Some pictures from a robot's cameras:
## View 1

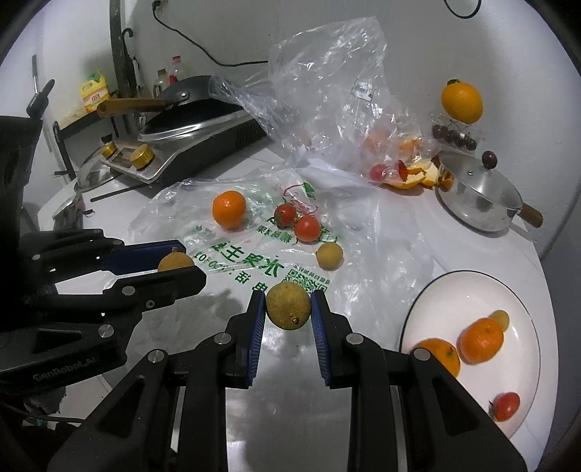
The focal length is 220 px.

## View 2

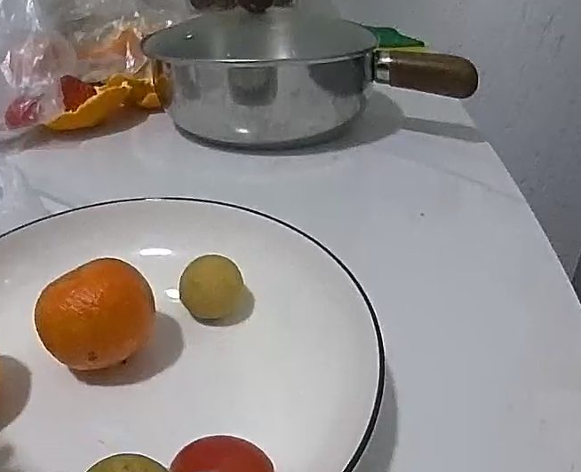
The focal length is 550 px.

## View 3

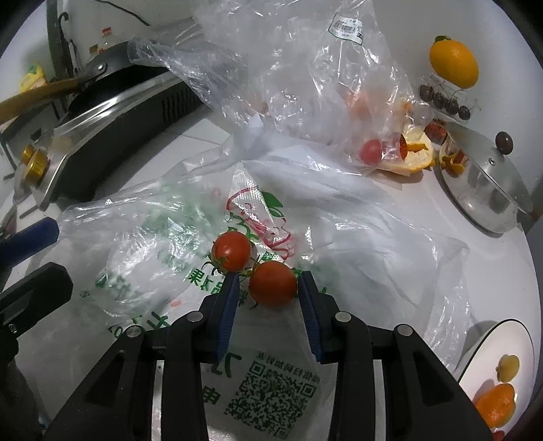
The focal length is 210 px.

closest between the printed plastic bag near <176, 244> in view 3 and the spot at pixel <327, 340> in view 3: spot at pixel <327, 340> in view 3
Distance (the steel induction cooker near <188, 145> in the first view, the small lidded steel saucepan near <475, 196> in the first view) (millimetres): 416
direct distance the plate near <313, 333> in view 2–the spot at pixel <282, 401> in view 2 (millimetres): 28
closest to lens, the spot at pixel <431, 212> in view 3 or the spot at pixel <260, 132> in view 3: spot at pixel <260, 132> in view 3
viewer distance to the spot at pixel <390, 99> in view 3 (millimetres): 157
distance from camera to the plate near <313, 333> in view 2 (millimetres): 189
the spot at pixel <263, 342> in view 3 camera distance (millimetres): 111
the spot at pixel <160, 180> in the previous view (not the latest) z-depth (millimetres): 324
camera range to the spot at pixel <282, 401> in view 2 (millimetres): 171
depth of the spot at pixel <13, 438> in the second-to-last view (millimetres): 155
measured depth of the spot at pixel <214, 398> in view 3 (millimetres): 87
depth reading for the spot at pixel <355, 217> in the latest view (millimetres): 139
